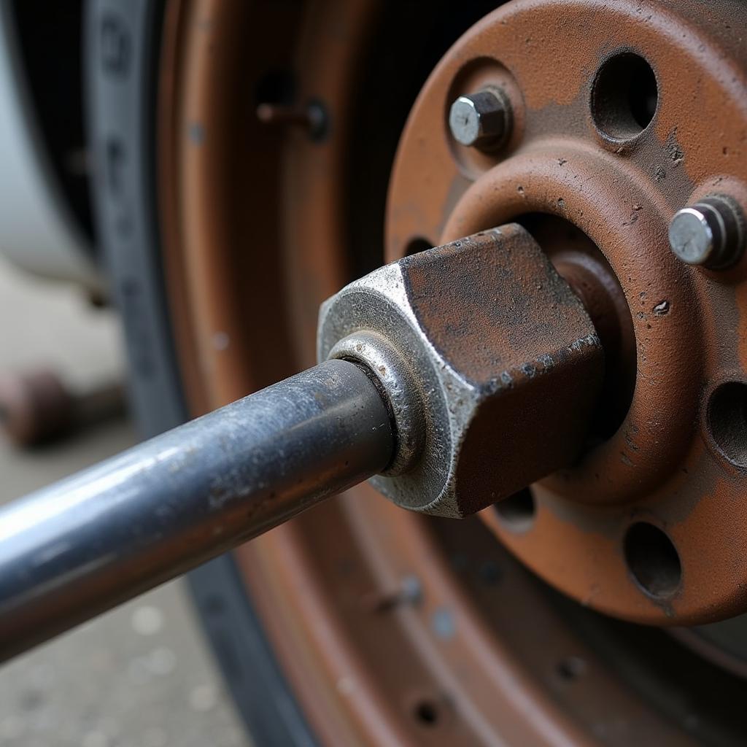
The span of the hex nut at pixel 474,368 from edge to edge is 8 centimetres.
To grasp the circular hole in hub at pixel 624,96, the gripper must open about 3 centimetres.
The lug nut at pixel 480,119 sits 46 centimetres from the camera.
The distance separating the circular hole in hub at pixel 624,96 and the hex nut at pixel 474,368 is roughly 10 centimetres.
From the image, the width of the lug nut at pixel 480,119 is estimated at 2 centimetres.
The circular hole in hub at pixel 624,96 appears at a camera distance of 44 centimetres.
